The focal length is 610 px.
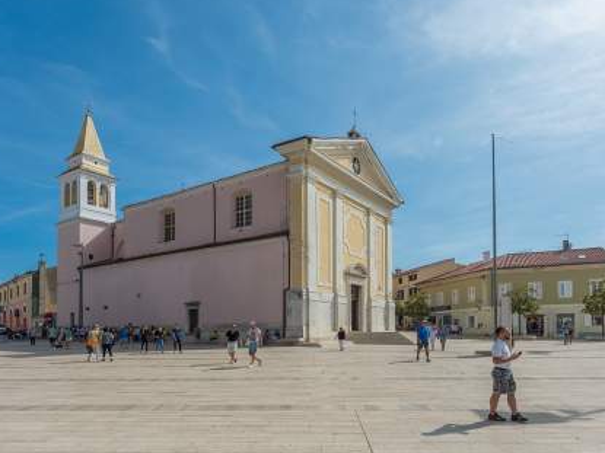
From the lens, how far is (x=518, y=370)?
17.9 metres

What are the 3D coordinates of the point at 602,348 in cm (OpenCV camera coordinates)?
(1523, 622, 3100)

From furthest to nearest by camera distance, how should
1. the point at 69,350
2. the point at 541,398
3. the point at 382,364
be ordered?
the point at 69,350, the point at 382,364, the point at 541,398

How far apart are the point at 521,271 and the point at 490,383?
144 feet

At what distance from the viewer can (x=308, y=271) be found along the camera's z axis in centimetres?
3335

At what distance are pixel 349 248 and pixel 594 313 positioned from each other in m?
21.1

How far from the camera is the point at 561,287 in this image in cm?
5322

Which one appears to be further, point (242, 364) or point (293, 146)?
point (293, 146)

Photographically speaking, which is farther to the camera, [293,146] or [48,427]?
[293,146]

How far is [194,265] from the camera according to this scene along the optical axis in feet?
127

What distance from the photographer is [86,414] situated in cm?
995

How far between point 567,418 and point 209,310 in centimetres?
2981

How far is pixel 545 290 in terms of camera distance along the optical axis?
5396 centimetres

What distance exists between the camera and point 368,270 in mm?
40238

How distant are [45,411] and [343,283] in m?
27.7

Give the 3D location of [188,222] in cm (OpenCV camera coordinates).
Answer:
(-773, -29, 4117)

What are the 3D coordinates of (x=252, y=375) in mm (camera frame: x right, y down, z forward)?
(-1355, 4051, 16533)

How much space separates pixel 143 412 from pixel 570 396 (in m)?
8.06

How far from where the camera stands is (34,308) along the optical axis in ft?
248

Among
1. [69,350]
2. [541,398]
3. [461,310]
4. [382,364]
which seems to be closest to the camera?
[541,398]

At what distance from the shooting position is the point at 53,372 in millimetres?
18370

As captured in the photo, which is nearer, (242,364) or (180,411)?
(180,411)

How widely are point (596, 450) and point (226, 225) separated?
3250 cm
